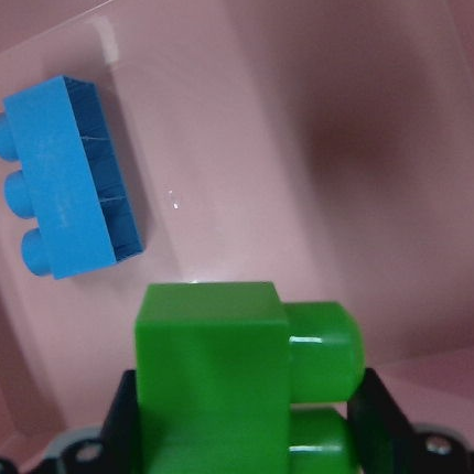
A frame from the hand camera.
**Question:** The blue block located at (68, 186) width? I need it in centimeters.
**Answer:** It's about 5.9cm across.

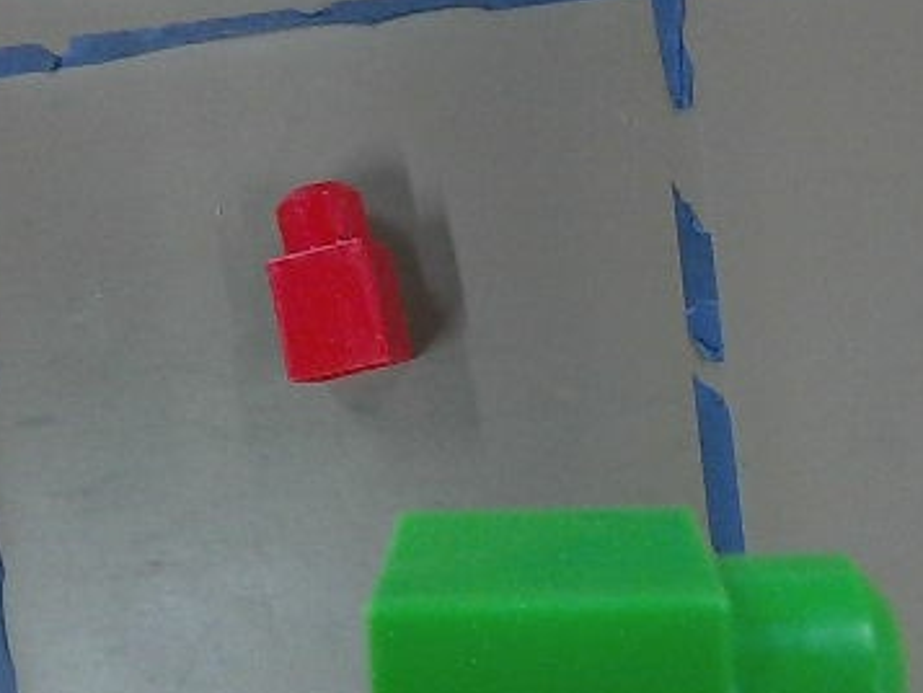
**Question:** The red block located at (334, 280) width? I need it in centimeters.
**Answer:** It's about 3.5cm across.

